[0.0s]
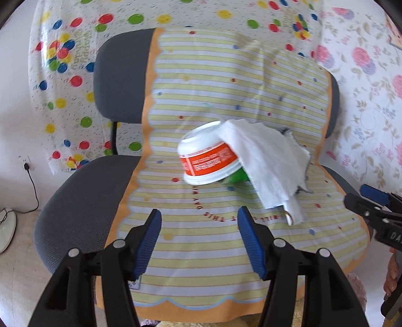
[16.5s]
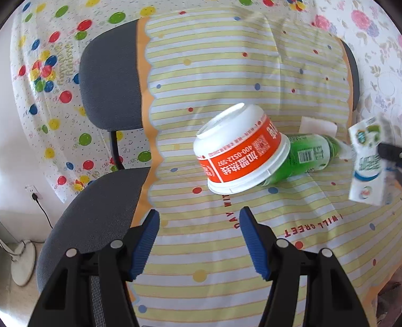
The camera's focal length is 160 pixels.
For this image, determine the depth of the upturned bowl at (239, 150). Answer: 18.4 cm
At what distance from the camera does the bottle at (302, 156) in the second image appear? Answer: 20.9 cm
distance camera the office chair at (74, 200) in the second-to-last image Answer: 25.0 cm
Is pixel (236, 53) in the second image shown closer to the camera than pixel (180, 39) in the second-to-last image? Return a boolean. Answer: True
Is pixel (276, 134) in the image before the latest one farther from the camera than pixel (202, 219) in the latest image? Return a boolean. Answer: True
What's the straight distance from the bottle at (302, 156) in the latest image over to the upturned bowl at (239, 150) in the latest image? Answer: 11.1 cm
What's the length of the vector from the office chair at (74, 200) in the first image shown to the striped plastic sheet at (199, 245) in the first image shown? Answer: 25.7 cm
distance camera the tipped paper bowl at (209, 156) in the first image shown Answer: 27.5 cm
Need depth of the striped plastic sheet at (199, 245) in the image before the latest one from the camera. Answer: 21.6 cm
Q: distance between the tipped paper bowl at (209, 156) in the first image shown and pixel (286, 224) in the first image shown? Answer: 18.7 cm
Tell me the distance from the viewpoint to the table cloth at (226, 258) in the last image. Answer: 15.4 cm
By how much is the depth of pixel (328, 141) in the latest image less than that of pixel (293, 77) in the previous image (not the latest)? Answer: 16.2 cm
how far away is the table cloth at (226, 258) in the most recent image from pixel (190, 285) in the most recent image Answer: 4.9 cm
